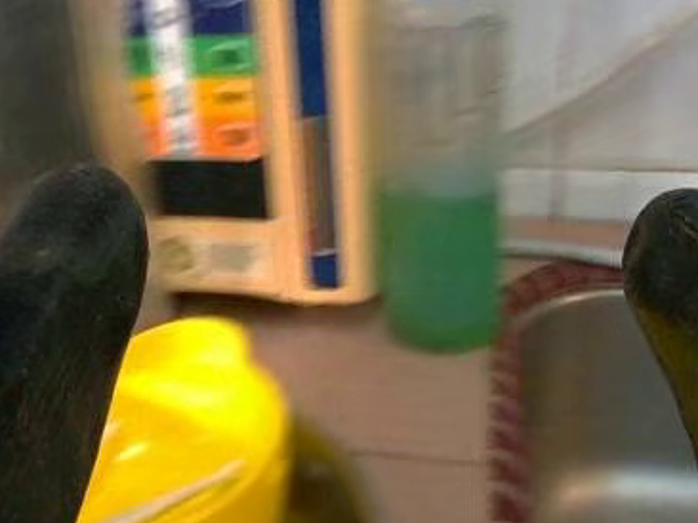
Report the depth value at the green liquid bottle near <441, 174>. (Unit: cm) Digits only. 34.4
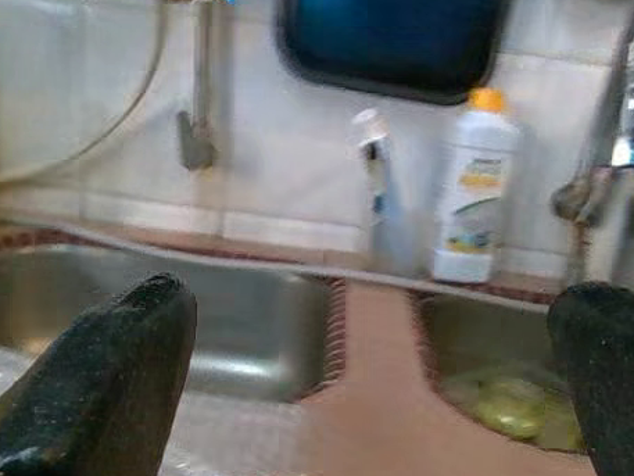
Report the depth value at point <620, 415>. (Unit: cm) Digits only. 7.9
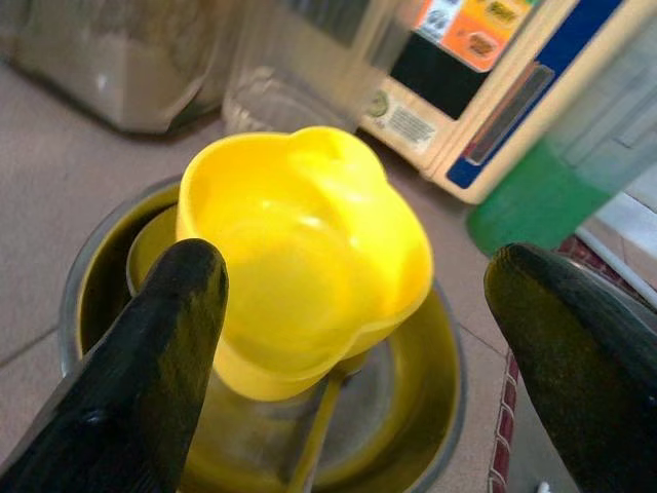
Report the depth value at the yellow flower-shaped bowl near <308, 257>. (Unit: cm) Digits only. 20.3
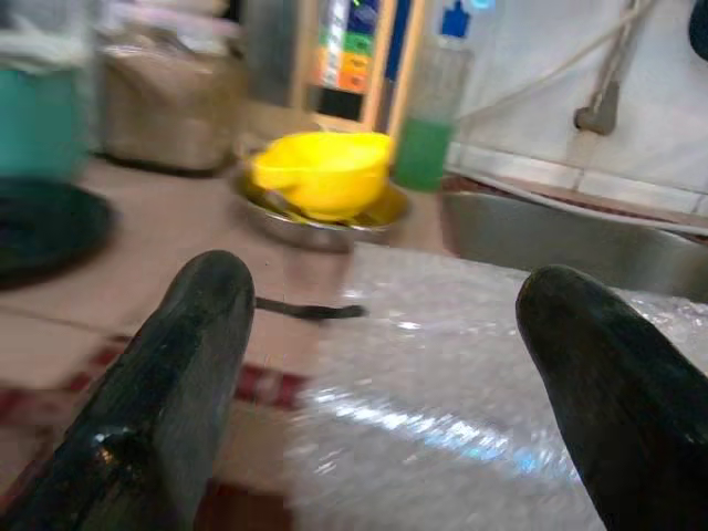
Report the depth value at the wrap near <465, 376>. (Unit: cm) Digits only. 22.5
